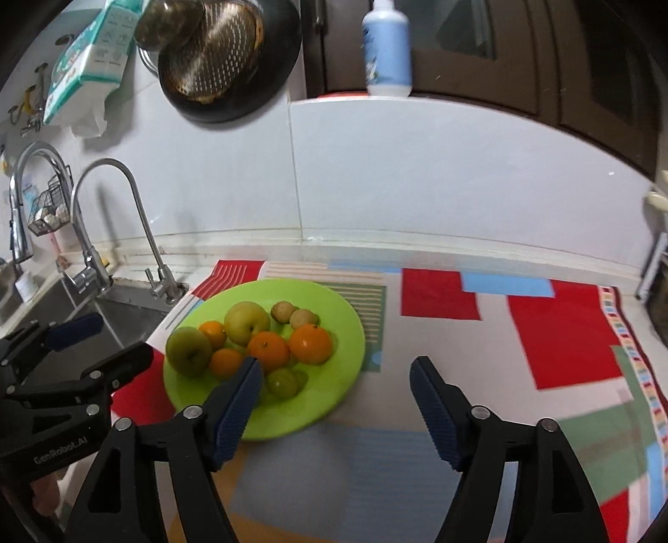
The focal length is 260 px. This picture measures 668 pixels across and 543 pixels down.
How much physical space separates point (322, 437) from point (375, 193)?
29.3 centimetres

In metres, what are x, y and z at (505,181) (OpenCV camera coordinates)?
(0.231, -0.125, 0.284)

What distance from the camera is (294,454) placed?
169mm

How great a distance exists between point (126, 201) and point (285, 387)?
522 millimetres

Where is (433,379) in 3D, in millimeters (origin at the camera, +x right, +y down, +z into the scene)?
(39, 42, 91)

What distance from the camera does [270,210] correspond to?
0.380m

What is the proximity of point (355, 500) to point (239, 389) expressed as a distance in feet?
0.458

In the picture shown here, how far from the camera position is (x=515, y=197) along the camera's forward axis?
0.291 m

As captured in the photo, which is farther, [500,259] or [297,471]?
[500,259]

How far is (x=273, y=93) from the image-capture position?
10.80 inches

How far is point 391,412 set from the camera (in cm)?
19.8

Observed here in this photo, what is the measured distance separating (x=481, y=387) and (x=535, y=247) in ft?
0.836

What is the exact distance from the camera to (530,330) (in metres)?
0.255

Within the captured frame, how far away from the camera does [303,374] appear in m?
0.233

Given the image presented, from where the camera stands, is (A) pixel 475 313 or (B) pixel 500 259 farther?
(B) pixel 500 259

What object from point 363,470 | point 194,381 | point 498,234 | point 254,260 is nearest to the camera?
point 363,470

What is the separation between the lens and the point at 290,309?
0.291m

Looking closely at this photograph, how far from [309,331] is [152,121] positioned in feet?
1.433

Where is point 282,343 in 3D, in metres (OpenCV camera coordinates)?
(-0.048, 0.066, 0.234)

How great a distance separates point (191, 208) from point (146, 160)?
0.142m

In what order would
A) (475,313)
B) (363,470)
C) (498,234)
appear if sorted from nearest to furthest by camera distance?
(363,470)
(475,313)
(498,234)

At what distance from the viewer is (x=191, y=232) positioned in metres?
0.429
